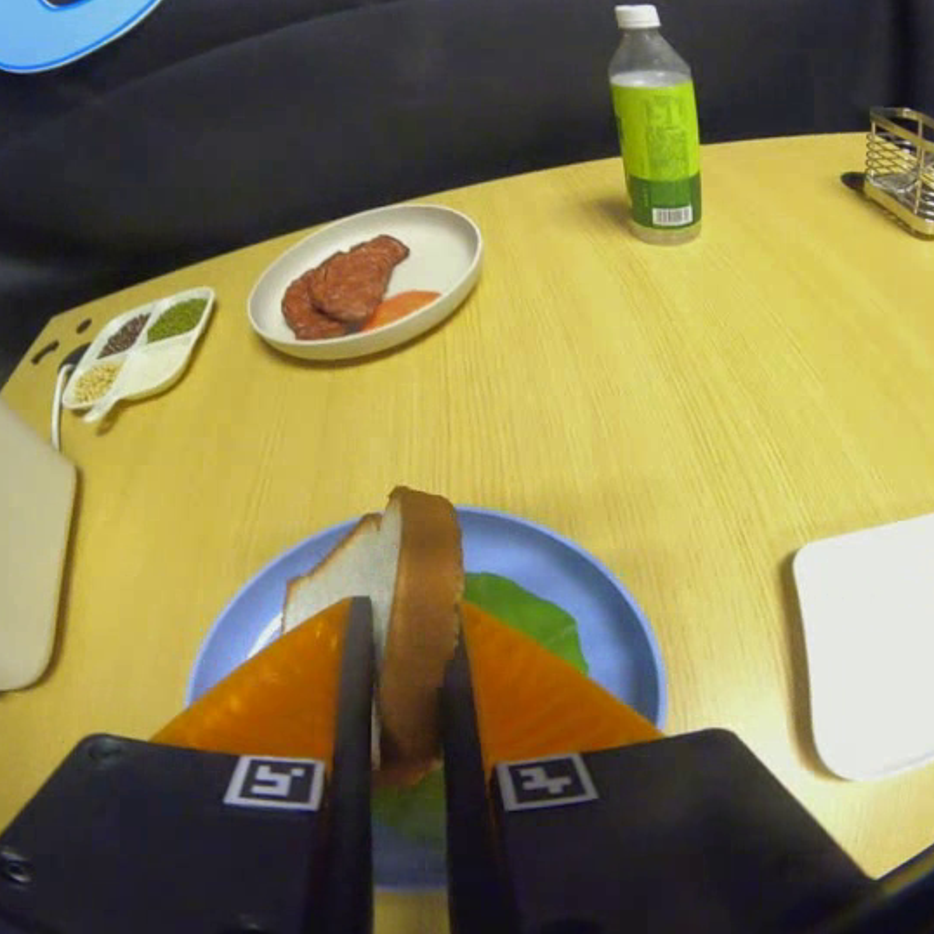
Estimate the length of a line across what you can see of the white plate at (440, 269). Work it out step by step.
Real size: about 20.5 cm
Edge pixels: (252, 322), (481, 245)
Apparent size = sqrt((481 - 252)^2 + (322 - 245)^2) = 242 px
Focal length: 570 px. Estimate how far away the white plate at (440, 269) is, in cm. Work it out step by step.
Distance from the camera = focal length * real size / apparent size = 570 * 20.5 / 242 = 48.3 cm
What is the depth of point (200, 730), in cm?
8.0
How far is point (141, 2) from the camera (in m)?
0.414
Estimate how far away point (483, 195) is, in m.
0.557
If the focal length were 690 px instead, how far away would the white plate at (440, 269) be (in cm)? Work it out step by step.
Distance from the camera = focal length * real size / apparent size = 690 * 20.5 / 242 = 58.5 cm
